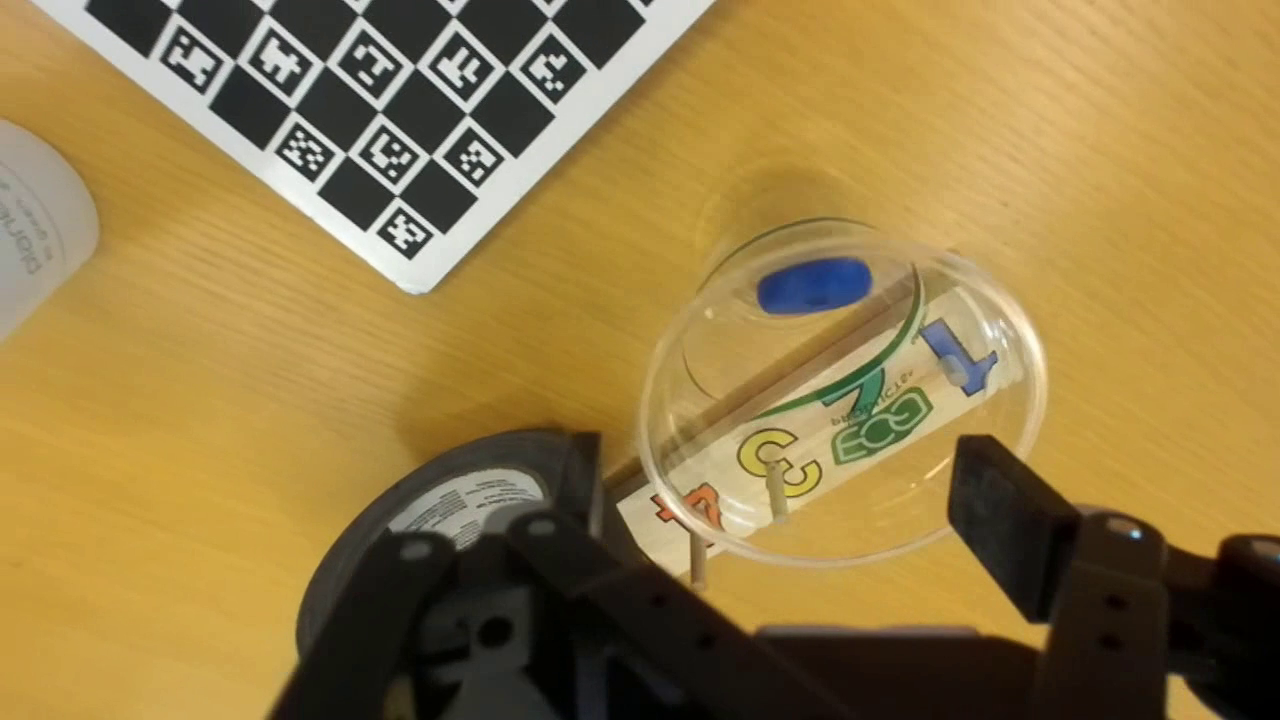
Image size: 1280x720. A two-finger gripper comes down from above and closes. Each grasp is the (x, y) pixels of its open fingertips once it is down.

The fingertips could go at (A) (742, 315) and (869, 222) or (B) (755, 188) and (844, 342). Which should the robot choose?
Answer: B

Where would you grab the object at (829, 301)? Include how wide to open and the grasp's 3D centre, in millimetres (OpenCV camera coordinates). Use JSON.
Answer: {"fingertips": [[800, 208], [807, 327]], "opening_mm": 48, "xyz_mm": [59, -34, 269]}

